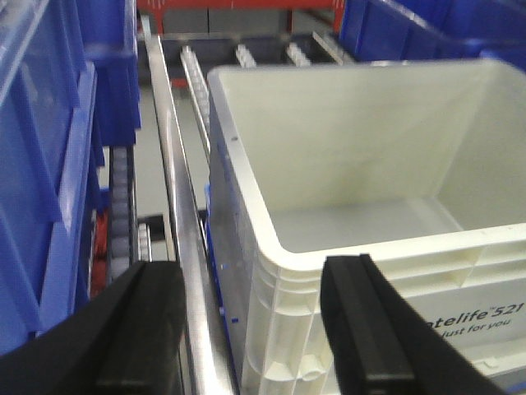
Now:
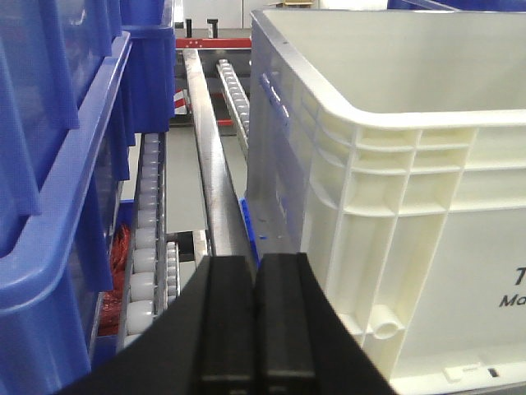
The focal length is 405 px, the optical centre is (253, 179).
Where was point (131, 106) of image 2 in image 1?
[98, 126]
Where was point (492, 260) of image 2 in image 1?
hidden
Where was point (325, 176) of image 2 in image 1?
[262, 282]
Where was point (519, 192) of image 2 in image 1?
[403, 287]
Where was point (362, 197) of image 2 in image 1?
[288, 301]
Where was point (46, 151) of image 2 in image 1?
[39, 258]
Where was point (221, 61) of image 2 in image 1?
[184, 48]
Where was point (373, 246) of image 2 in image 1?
[299, 326]
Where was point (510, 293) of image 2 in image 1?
hidden
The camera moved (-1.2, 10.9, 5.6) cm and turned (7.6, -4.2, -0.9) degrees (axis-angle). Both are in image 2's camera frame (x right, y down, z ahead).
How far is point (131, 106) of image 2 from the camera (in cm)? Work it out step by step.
In image 1: (98, 126)
Lens distortion: small
Corrected for the turn = (98, 126) rotated by (-7.6, 4.2, 0.9) degrees = (133, 179)
Disparity in y = 179 − 106 = 73 px
Pixels from centre = 179 − 179 = 0 px
Depth = (focal length × move down − pixels from centre × move ahead) ÷ disparity = (405 × 10.9 − 0 × 5.6) ÷ 73 = (4414.5 − 0) ÷ 73 = 4414.5 ÷ 73 = 60.5 cm
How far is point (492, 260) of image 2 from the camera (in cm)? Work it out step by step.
In image 1: hidden, so can't triangulate
Depth ≈ 24.4 cm
